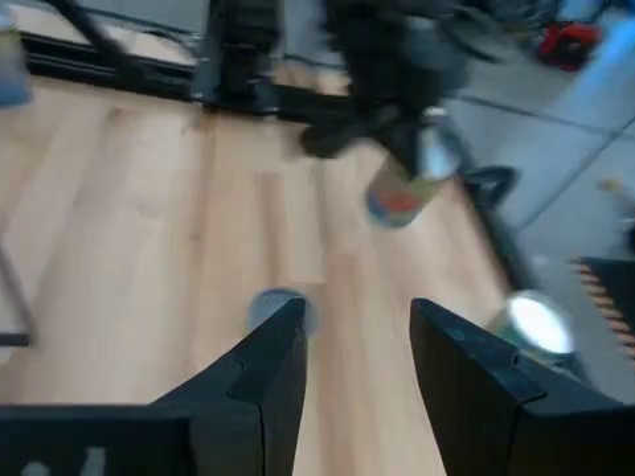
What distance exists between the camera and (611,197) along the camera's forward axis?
264.2cm

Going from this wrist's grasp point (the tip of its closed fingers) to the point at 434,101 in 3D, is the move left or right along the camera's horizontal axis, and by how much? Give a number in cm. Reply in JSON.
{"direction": "right", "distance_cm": 7.6}

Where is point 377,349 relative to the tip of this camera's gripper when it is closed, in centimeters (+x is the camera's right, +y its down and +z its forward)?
(4.9, 9.6, 32.9)

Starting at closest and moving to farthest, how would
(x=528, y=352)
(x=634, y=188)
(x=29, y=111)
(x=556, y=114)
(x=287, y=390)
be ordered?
(x=287, y=390) → (x=528, y=352) → (x=29, y=111) → (x=634, y=188) → (x=556, y=114)

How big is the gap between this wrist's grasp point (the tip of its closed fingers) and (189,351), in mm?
311

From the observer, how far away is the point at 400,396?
40.9cm

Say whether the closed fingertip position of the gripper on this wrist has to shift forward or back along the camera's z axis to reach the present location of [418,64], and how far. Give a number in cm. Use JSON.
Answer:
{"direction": "forward", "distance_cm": 18.9}

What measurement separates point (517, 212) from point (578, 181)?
76.0cm

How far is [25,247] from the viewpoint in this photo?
15.96 inches

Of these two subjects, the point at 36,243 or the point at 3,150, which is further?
the point at 3,150

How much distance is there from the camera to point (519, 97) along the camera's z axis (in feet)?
11.056

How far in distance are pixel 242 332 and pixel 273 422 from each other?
14.04 inches

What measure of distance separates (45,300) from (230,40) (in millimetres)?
391

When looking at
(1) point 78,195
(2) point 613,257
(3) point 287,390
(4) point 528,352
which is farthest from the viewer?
(2) point 613,257

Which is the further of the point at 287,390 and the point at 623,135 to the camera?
the point at 623,135

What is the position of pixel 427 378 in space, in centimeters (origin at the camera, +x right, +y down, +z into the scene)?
(2.4, 3.1, 9.3)

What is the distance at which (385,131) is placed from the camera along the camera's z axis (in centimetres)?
34.6

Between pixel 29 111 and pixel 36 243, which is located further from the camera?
pixel 29 111

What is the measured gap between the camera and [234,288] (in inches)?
17.26

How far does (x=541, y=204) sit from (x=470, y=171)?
6.475 feet

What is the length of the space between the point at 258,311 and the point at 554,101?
12.763 ft

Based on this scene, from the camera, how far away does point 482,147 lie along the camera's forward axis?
2631 mm

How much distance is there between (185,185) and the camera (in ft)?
1.696

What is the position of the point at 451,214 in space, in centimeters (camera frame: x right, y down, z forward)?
(19.8, -3.4, 62.7)

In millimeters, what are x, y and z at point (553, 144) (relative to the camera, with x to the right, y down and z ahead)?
(1641, -647, 2936)

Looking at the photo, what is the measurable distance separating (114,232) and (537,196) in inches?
97.03

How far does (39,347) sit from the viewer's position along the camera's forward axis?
1.149 ft
